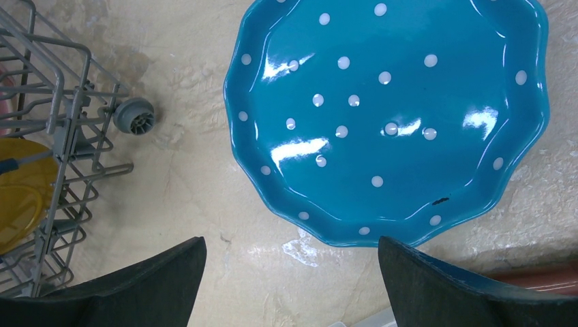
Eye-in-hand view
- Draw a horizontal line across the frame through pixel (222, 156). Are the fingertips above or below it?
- In the frame, the fingertips are below pixel (222, 156).
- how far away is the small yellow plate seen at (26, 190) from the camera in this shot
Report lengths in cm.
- Close to 24.0cm.
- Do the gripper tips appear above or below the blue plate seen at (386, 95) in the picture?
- In the picture, the gripper tips are below the blue plate seen at (386, 95).
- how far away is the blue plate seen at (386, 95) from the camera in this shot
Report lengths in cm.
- Close to 19.0cm.
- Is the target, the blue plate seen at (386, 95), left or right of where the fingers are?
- That's right.
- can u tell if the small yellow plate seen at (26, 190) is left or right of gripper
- I'd say left.
